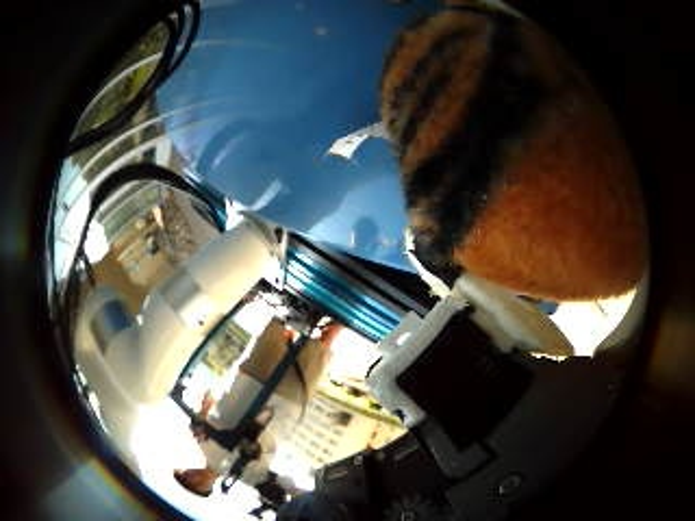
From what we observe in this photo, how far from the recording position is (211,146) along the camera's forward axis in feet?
0.40

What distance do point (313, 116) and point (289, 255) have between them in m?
0.22

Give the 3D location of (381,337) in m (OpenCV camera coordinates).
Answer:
(0.068, 0.158, 0.300)

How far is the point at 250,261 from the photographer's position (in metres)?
0.22

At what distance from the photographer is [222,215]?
0.29 m

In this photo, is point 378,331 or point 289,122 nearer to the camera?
point 289,122

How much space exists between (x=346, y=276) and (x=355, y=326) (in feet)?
0.46

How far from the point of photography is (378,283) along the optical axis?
0.21 metres

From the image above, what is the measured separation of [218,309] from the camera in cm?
18.2

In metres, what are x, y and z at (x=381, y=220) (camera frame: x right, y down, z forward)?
(0.023, -0.024, 0.108)

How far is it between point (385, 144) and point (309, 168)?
2.10 inches

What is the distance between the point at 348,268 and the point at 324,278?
51 mm

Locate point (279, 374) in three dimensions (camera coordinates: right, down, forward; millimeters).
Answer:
(-260, 457, 527)

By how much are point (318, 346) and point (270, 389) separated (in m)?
0.34

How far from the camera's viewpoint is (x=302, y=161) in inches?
4.03

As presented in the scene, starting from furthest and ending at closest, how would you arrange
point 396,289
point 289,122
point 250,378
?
point 250,378 → point 396,289 → point 289,122

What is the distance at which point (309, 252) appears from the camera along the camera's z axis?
0.23m

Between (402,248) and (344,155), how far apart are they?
7.4cm

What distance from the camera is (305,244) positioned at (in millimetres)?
234

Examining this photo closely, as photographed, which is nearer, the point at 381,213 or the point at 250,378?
the point at 381,213

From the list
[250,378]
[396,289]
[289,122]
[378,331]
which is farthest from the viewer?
[250,378]

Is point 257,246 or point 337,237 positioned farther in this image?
point 257,246

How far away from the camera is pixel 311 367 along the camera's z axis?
70.0cm
